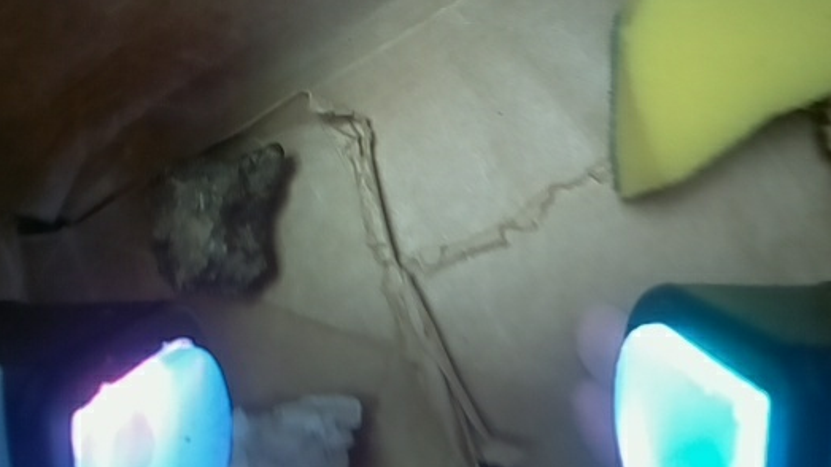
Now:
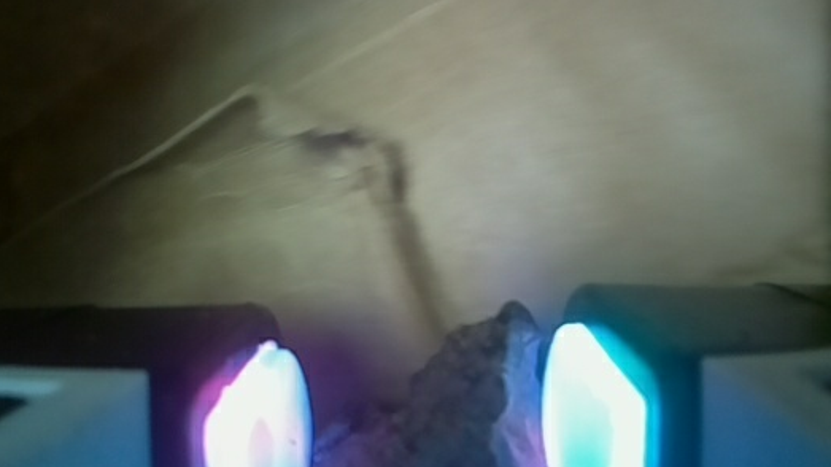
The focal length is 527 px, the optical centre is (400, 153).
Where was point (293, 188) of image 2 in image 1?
[312, 151]
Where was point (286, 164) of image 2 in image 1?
[307, 137]
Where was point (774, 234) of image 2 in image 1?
[580, 165]
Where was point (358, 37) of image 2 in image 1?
[348, 61]
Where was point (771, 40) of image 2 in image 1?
[582, 58]
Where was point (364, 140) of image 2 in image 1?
[353, 122]
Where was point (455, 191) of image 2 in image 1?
[406, 149]
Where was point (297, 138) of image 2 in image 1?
[313, 122]
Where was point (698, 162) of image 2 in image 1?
[539, 128]
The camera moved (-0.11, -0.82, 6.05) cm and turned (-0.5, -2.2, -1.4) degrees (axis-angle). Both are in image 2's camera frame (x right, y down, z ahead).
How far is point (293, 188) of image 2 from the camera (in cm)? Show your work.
Match in image 1: (312, 151)
Lens distortion: small
With the camera's turn undone = (312, 151) rotated by (0.5, 2.2, 1.4) degrees = (333, 145)
Disparity in y = 145 − 188 = -43 px
Pixels from centre = 145 − 153 = -8 px
Depth = (focal length × move down − pixels from centre × move ahead) / disparity = (527 × (-0.82) − (-8) × 6.05) / (-43) = (-432.14 − (-48.4)) / (-43) = -383.74 / (-43) = 8.9 cm
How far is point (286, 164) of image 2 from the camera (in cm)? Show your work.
Match in image 1: (307, 137)
Lens distortion: small
With the camera's turn undone = (307, 137) rotated by (0.5, 2.2, 1.4) degrees = (328, 130)
Disparity in x = 328 − 286 = 42 px
Pixels from centre = 328 − 400 = -72 px
Depth = (focal length × move right − pixels from centre × move ahead) / disparity = (527 × (-0.11) − (-72) × 6.05) / 42 = (-57.97 − (-435.6)) / 42 = 377.63 / 42 = 9.0 cm
